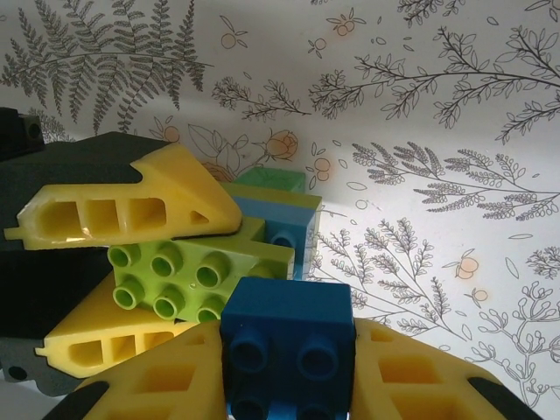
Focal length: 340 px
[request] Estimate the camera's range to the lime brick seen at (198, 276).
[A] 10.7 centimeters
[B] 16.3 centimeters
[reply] [A] 10.7 centimeters
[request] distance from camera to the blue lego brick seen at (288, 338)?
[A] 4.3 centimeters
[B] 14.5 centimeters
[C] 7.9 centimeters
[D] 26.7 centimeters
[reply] [C] 7.9 centimeters
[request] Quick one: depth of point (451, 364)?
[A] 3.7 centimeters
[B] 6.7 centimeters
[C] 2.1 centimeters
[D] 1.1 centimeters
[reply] [B] 6.7 centimeters
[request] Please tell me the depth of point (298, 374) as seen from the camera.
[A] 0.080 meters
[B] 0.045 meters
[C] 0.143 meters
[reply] [A] 0.080 meters
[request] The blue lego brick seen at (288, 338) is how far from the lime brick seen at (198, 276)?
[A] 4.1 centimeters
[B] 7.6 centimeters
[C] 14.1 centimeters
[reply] [A] 4.1 centimeters
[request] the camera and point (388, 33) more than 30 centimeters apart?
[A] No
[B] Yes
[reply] [A] No
